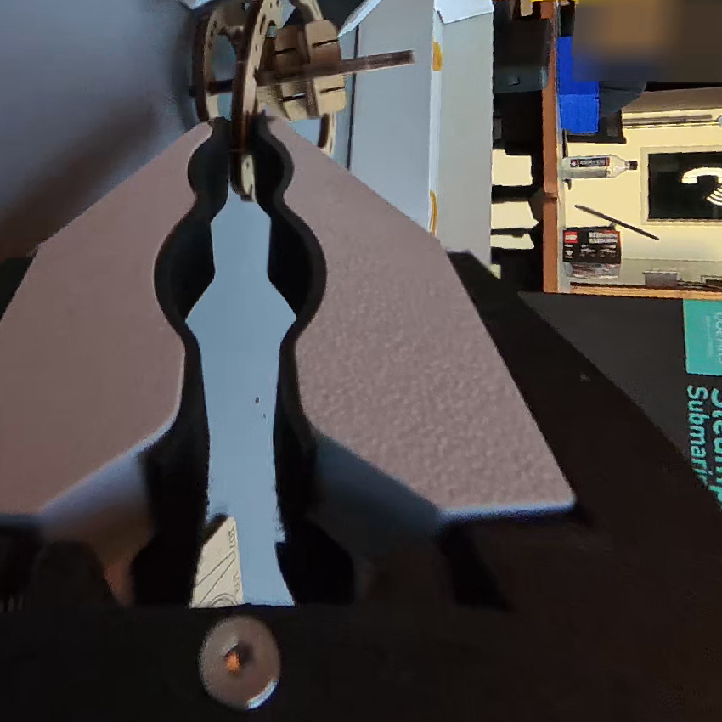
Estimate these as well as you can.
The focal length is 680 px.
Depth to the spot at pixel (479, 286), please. approx. 3.7 inches
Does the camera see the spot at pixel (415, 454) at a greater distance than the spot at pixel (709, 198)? no
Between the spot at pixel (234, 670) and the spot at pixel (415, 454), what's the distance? approx. 1.0 inches
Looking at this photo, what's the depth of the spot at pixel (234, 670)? approx. 2.4 inches
